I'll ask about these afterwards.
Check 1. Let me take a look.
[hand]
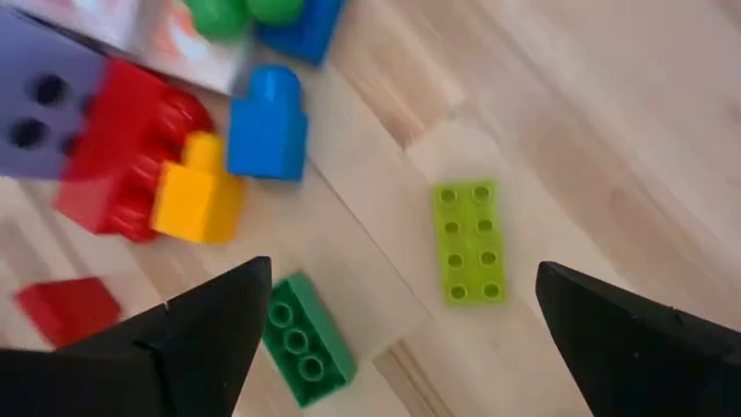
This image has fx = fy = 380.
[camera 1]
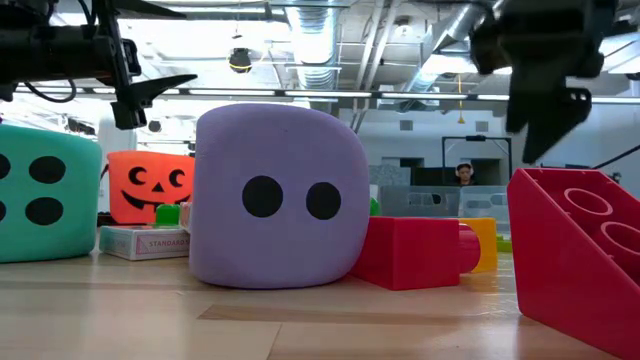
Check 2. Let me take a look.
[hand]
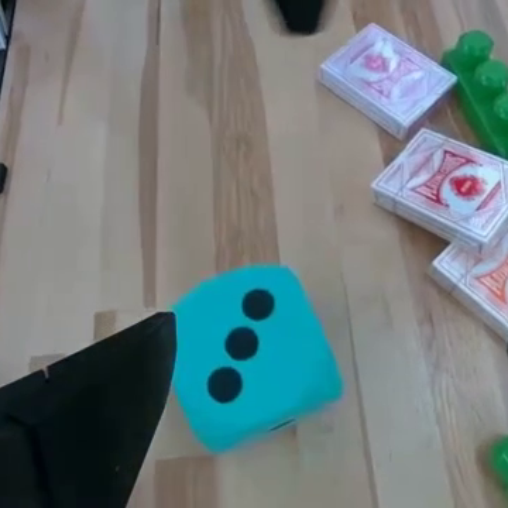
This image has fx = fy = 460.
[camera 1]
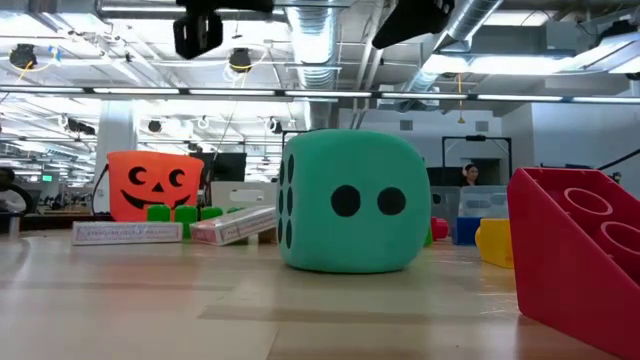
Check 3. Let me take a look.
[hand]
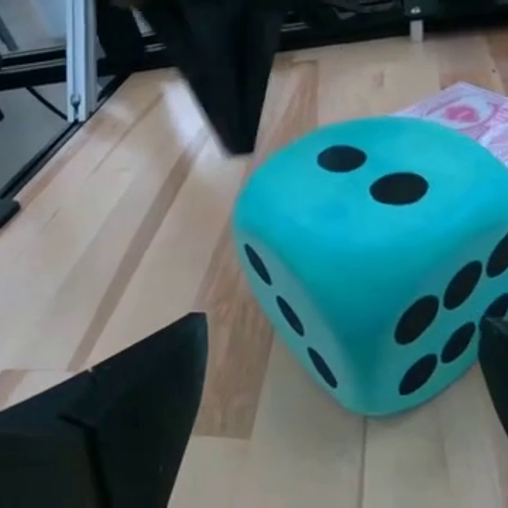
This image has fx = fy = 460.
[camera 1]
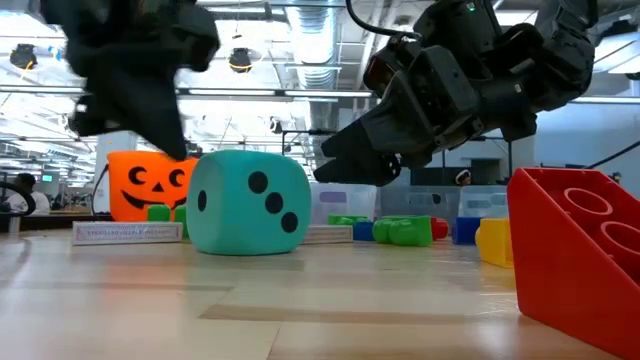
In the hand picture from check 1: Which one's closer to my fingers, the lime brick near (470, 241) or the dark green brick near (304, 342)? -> The lime brick is the nearer one.
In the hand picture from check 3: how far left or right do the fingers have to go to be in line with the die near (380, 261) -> Probably 10 millimetres to the right.
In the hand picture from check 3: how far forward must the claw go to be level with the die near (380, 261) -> 18 millimetres along the approach axis.
